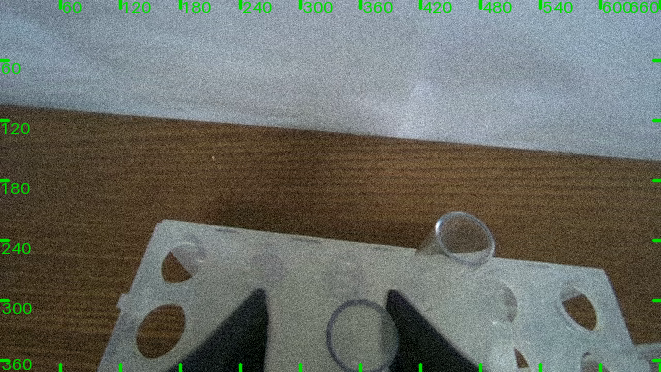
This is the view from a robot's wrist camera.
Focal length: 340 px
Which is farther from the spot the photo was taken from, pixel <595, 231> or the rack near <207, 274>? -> pixel <595, 231>
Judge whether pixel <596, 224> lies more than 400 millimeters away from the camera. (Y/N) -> N
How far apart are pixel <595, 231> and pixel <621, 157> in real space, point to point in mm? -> 97
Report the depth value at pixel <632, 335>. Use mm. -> 211
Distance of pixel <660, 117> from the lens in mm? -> 259
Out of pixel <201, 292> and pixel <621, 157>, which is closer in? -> pixel <201, 292>
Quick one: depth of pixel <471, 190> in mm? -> 267
